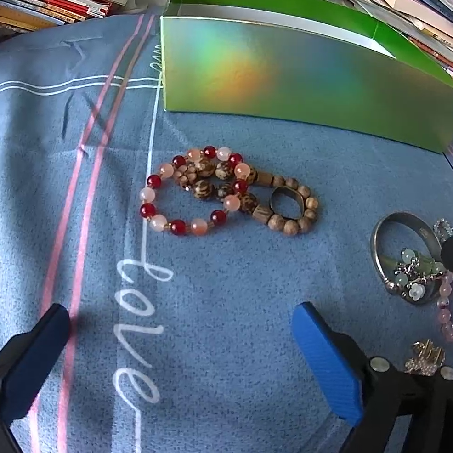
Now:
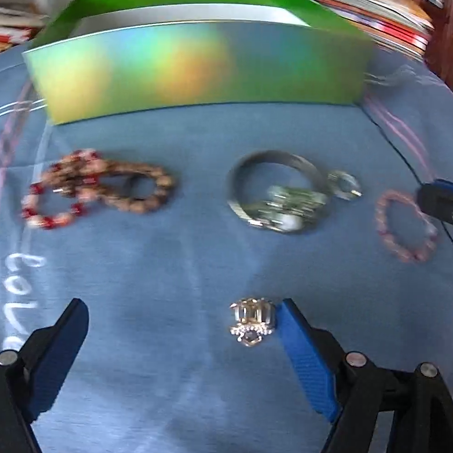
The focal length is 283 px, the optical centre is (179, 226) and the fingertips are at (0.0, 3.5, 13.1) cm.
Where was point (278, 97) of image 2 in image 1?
[385, 133]
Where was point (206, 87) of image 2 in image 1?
[330, 108]
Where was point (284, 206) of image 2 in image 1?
[413, 271]
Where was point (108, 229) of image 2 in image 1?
[254, 248]
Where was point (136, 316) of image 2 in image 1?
[289, 354]
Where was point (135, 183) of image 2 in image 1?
[277, 199]
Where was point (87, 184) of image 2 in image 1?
[233, 189]
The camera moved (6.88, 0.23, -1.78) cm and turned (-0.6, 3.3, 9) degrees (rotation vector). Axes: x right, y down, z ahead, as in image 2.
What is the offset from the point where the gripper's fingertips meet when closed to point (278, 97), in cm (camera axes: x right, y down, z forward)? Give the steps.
Match in image 1: (385, 133)
Lens distortion: too large to triangulate
Depth by eye ≈ 20.6 cm
Right of the camera ≈ 8.2 cm
Down from the camera ≈ -10.7 cm
From the fingertips = (right, down, depth) - fingertips = (8.2, -10.7, 20.6) - (0.0, 3.5, 13.1) = (8.2, -14.2, 7.5) cm
Between the fingers? no
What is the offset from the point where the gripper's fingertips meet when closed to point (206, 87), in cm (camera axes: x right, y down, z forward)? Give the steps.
Match in image 1: (330, 108)
Lens distortion: too large to triangulate
Depth by eye ≈ 19.5 cm
Right of the camera ≈ 2.1 cm
Down from the camera ≈ -10.5 cm
From the fingertips = (right, down, depth) - fingertips = (2.1, -10.5, 19.5) - (0.0, 3.5, 13.1) = (2.1, -14.0, 6.4) cm
Between the fingers? no
